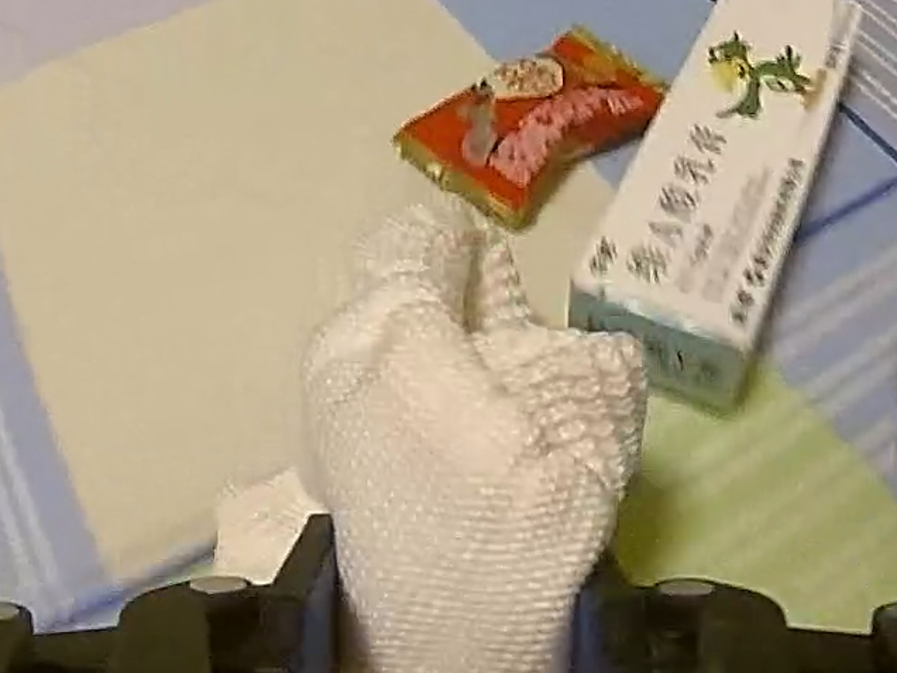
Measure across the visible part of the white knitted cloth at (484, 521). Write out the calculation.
Real size: about 3.8 cm
Edges: (323, 508), (613, 532)
Size in pixels = sqrt((613 - 323)^2 + (532 - 508)^2) = 291 px
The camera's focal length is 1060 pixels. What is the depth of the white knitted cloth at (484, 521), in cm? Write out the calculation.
Distance from the camera = focal length * real size / size in pixels = 1060 * 3.8 / 291 = 13.8 cm
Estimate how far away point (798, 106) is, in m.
0.242
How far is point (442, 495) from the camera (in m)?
0.127
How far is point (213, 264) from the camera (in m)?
0.251
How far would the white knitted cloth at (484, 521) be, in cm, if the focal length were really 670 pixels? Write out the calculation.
Distance from the camera = focal length * real size / size in pixels = 670 * 3.8 / 291 = 8.7 cm
